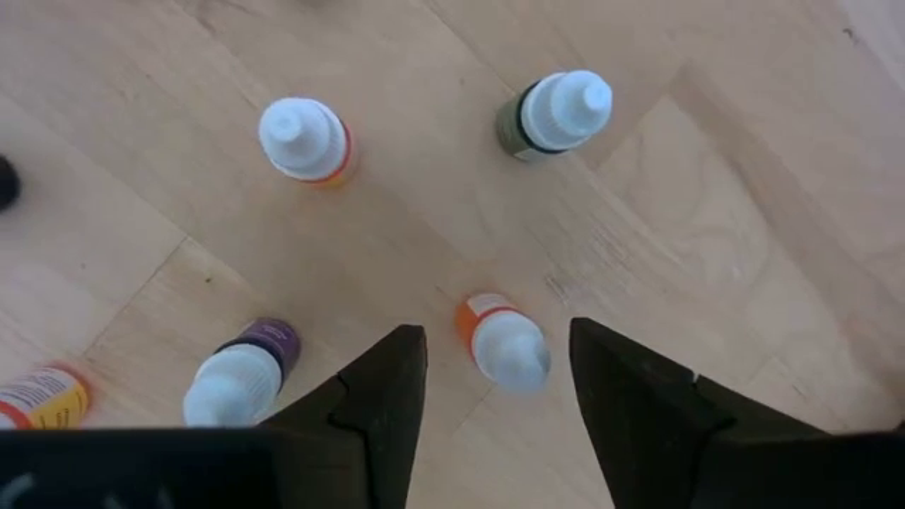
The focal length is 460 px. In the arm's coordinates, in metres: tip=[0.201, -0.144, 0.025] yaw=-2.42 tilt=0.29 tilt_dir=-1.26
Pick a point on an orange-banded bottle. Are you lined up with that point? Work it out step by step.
Orange-banded bottle: at (504, 340)
Going straight down, the gripper lands at: (498, 334)
Error right in the picture ~ 0.000 m
Error up in the picture ~ 0.000 m
Picture right, in the arm's axes = (cos(yaw), sin(yaw)) = (cos(-2.42), sin(-2.42)) = (-0.751, -0.661)
Picture up, in the arm's axes = (-sin(yaw), cos(yaw)) = (0.661, -0.751)
Move = error right * picture right + error up * picture up = 0.000 * (-0.751, -0.661) + 0.000 * (0.661, -0.751) = (0.000, 0.000) m
New position = tip + move = (0.201, -0.144) + (0.000, 0.000) = (0.201, -0.144) m
Distance to move = sqrt(0.000**2 + 0.000**2) = 0.000 m
Lined up (within 0.02 m)? 0.000 < 0.02, so yes
